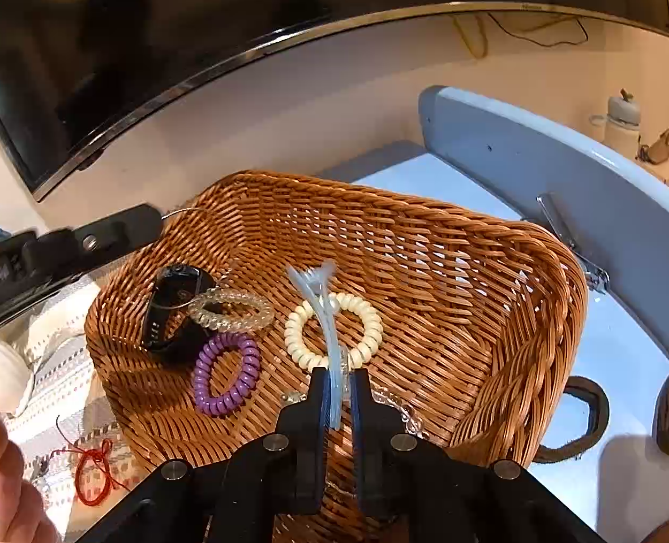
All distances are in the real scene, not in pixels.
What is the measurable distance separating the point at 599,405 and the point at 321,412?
0.142 metres

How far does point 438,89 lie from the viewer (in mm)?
280

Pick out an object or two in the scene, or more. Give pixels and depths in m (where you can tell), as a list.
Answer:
- brown wicker basket (456, 300): 0.169 m
- red cord (92, 466)
- clear coil hair tie (231, 310)
- purple coil tie (225, 374)
- dark TV (188, 33): 0.164 m
- translucent plastic hair clip (319, 300)

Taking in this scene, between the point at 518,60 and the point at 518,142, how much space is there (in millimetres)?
273

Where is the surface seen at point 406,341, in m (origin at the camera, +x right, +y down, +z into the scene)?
(0.039, 0.038, 0.172)

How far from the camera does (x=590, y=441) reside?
0.358 feet

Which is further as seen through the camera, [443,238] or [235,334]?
[235,334]

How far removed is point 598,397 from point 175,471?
0.602 ft

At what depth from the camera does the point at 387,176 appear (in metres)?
0.330

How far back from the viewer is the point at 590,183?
0.505 ft

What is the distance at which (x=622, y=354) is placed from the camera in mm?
134

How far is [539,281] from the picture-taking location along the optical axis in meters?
0.125

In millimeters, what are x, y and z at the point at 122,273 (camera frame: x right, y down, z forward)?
(-173, -1, 230)

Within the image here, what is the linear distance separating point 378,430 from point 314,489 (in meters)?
0.027

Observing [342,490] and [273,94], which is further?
[273,94]

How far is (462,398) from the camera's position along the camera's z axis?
0.458 ft

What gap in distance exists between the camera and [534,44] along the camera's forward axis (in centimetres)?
32.4

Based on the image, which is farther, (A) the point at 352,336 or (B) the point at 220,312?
(B) the point at 220,312
